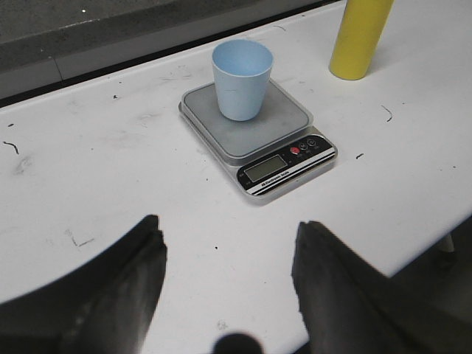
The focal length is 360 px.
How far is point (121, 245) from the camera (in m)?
0.094
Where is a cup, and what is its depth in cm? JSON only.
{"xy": [243, 62], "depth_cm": 46.7}
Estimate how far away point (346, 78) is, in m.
0.609
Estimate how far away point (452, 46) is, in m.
0.689
